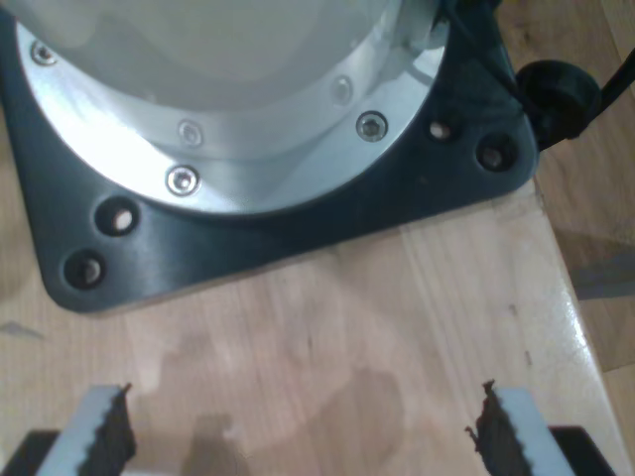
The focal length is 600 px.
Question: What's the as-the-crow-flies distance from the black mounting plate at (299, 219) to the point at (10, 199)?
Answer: 9 cm

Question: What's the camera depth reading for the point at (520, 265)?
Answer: 18 cm

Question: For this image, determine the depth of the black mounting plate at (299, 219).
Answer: 17 cm

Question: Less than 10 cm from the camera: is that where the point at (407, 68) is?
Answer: No

